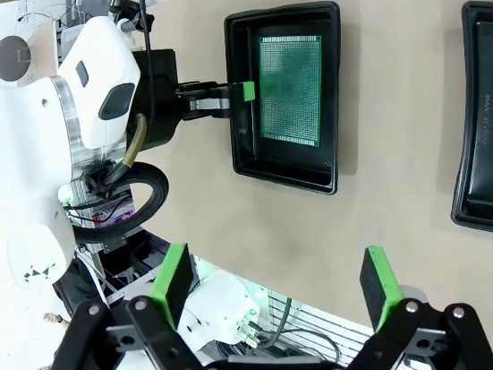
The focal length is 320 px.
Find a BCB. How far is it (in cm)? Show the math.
Pixel: (291, 88)
Edges: (290, 36), (290, 141)
Size in the image = 141 - 36 = 105 px
Real size ≈ 12.0 cm
Distance = focal length * real size / size in the image = 320 * 12.0 / 105 = 36.6 cm
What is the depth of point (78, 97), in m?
0.19
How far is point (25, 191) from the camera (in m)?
0.17
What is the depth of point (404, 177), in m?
0.30
